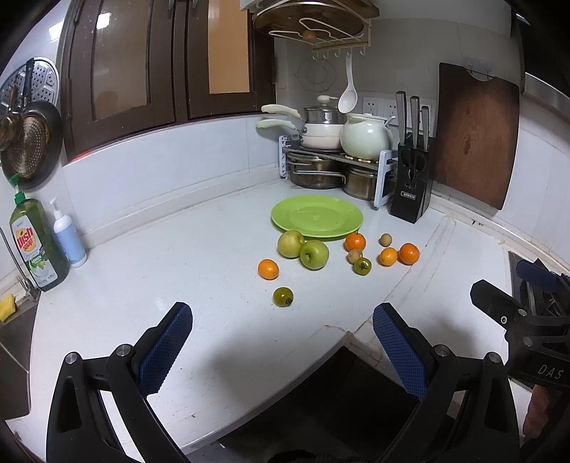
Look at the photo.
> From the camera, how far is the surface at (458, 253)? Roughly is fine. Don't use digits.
three hundred ninety-three millimetres
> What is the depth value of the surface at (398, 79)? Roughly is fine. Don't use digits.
four hundred ninety-three millimetres
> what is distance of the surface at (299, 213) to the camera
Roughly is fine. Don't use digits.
five hundred fifty-one millimetres
